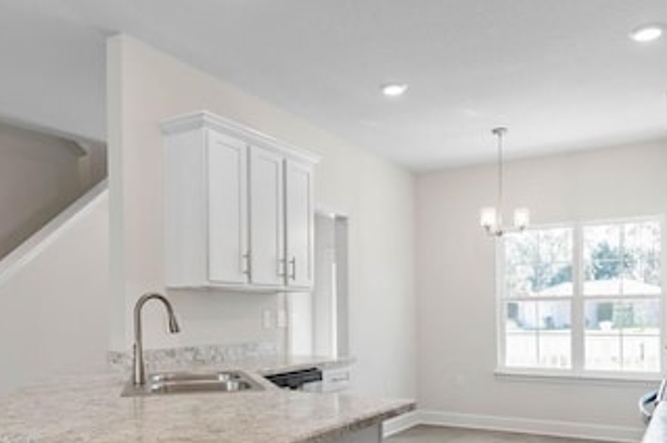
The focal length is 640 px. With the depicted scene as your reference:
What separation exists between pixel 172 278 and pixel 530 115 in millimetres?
3111

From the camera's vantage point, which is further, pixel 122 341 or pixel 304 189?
pixel 304 189

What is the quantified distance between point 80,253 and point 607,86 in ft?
13.7

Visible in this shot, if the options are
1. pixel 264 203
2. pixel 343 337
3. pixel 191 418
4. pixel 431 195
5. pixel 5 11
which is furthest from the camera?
pixel 431 195

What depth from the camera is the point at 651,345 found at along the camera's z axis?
592 centimetres

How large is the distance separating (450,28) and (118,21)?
173cm

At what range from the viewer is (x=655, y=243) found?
601 cm

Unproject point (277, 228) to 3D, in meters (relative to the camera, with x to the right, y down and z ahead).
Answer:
(-0.38, 0.07, 4.26)

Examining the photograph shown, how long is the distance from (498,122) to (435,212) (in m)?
1.84

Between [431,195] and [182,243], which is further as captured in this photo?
[431,195]

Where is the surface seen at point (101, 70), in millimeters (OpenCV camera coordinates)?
(-1428, -905, 4035)

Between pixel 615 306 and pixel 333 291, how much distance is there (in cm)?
269

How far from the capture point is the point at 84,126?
5.25 meters

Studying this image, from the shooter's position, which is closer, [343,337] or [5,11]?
[5,11]

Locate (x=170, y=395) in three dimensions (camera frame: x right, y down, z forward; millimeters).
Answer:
(-580, 622, 2190)

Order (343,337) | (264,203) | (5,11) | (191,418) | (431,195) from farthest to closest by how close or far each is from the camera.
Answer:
(431,195) → (343,337) → (264,203) → (5,11) → (191,418)

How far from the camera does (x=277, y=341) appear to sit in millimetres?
4727

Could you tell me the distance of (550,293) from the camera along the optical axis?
642 cm

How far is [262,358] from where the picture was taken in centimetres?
434

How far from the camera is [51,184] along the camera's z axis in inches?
249

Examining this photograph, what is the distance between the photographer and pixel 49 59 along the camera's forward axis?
3859mm

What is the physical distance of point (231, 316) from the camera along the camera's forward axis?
4232 millimetres

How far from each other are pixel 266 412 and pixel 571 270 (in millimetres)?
5224
